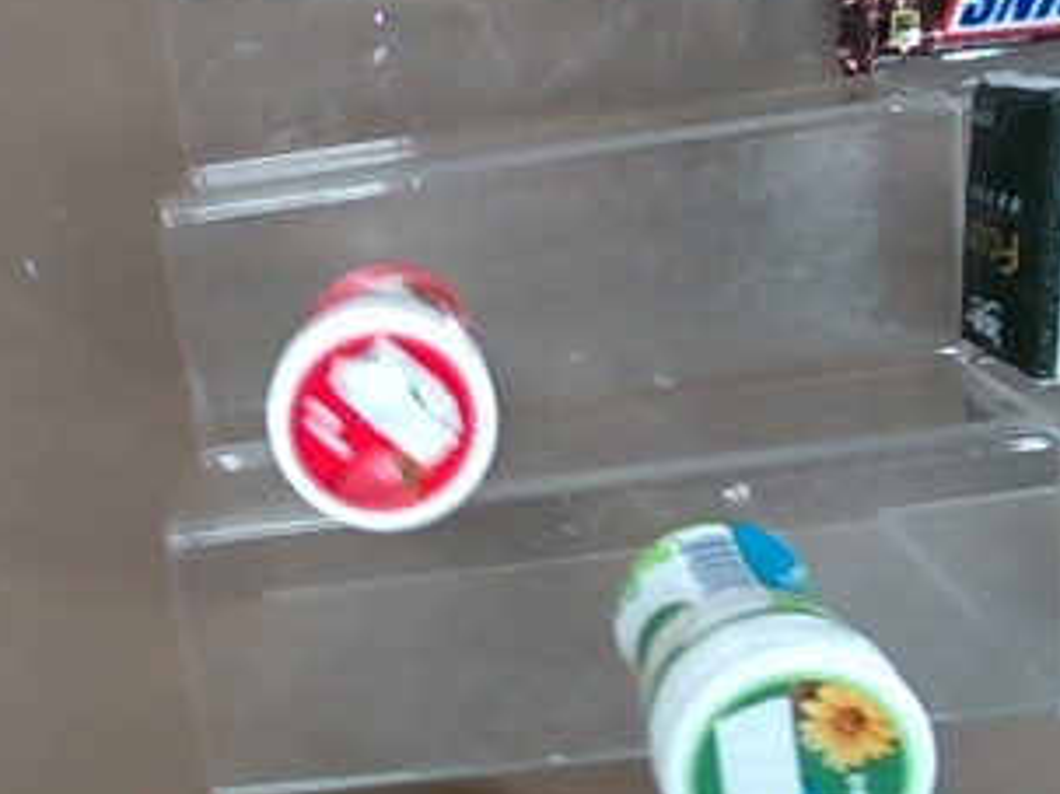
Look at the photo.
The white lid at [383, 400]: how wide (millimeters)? Maybe 54 millimeters.
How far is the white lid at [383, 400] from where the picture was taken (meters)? Somewhere near 0.321 meters.
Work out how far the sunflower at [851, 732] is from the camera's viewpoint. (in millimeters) 268 millimeters from the camera.
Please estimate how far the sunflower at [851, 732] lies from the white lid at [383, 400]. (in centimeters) Best guess: 12.4 centimeters.
